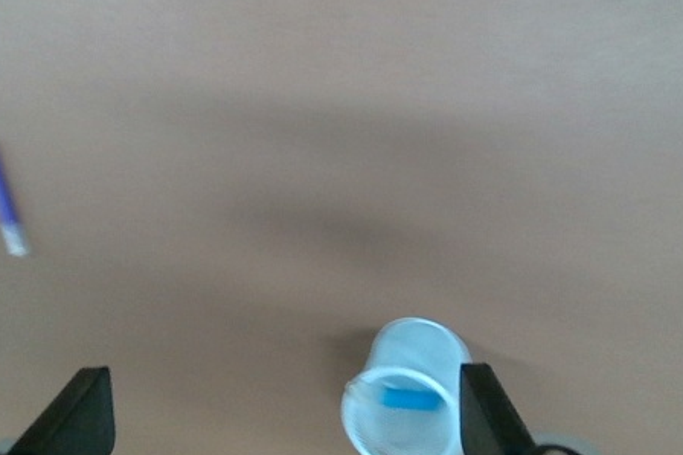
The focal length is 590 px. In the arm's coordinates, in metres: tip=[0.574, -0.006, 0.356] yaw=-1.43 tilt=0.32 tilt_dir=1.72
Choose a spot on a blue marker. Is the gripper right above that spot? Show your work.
Blue marker: pixel (407, 394)
Spot straight below the gripper: (443, 179)
Offset right in the image ≈ -0.020 m
Offset up in the image ≈ -0.171 m
Image right, in the arm's axes = (cos(yaw), sin(yaw)) = (cos(-1.43), sin(-1.43)) = (0.140, -0.990)
Image up, in the arm's axes = (-sin(yaw), cos(yaw)) = (0.990, 0.140)
Move = offset right · image right + offset up · image up = -0.020 · (0.140, -0.990) + (-0.171) · (0.990, 0.140) = (-0.172, -0.004) m
Goal = tip + move = (0.574, -0.006) + (-0.172, -0.004) = (0.402, -0.010) m
Length of the move = √((-0.172)² + (-0.004)²) = 0.172 m
Lined up (within 0.02 m)? 0.172 ≥ 0.02, so no
